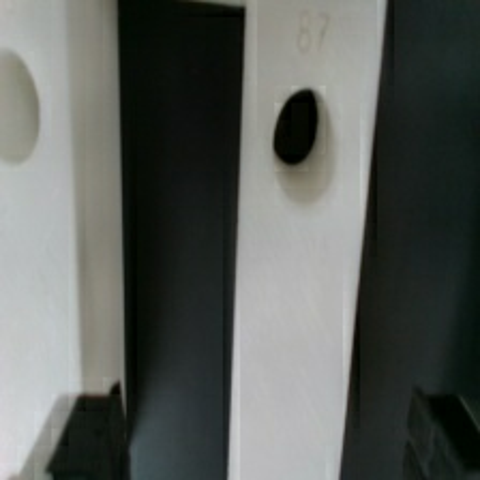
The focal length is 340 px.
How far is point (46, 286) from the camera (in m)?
0.089
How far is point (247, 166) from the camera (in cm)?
8.1
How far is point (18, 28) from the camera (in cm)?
7.9
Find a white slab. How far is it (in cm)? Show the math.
Pixel: (301, 228)
Edge pixels: (239, 237), (361, 242)
Span in pixels = sqrt((361 - 239)^2 + (242 - 237)^2) = 122 px
True span: about 3.0 cm
Distance from the camera = focal length * true span / span in pixels = 340 * 3.0 / 122 = 8.4 cm
